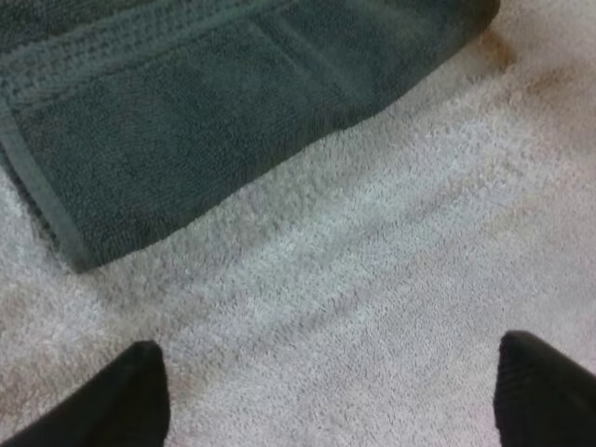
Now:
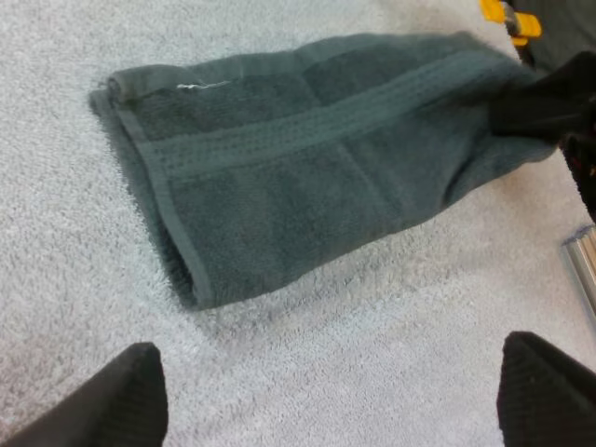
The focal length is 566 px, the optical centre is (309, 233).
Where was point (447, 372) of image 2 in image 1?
[563, 260]
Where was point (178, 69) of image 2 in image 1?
out of view
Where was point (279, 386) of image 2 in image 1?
[381, 280]
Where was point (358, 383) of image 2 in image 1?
[465, 274]
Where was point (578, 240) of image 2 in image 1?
out of view
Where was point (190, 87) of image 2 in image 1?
out of view
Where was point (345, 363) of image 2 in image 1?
[448, 255]
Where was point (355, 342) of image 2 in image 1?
[458, 232]
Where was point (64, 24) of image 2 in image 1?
out of view
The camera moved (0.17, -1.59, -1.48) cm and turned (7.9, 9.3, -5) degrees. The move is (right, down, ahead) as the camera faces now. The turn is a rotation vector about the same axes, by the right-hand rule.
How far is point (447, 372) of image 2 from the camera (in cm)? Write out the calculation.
Match in image 1: (563, 260)
Lens distortion: small
Corrected for the turn = (563, 260) rotated by (-7.9, -9.3, 5) degrees = (456, 353)
Disparity in y = 353 − 372 = -19 px
Pixels from centre = 353 − 233 = 120 px
Depth = (focal length × move down − pixels from centre × move ahead) / disparity = (566 × (-1.59) − 120 × (-1.48)) / (-19) = (-899.94 − (-177.6)) / (-19) = -722.34 / (-19) = 38.0 cm
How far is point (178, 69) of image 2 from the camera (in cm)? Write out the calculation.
Match in image 1: out of view, so can't triangulate
Depth by eye ≈ 32.1 cm
